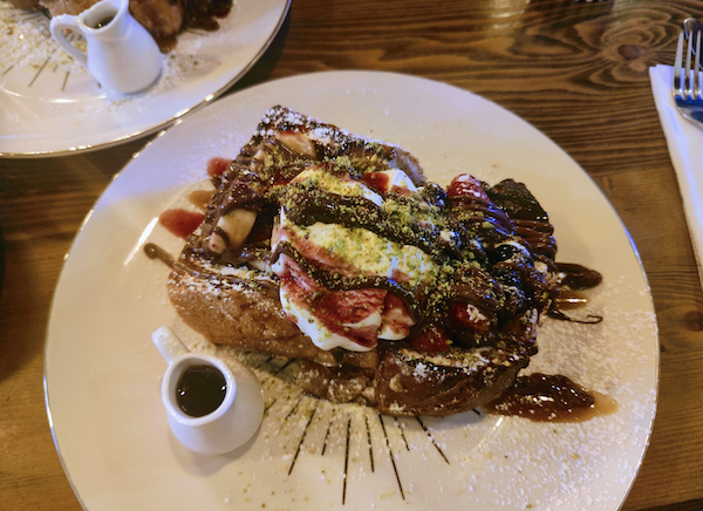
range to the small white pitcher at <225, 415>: 21.1 cm
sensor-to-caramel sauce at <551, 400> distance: 23.9 cm
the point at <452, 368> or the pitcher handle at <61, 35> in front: The point at <452, 368>
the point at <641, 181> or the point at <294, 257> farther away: The point at <641, 181>
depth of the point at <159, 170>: 29.9 cm
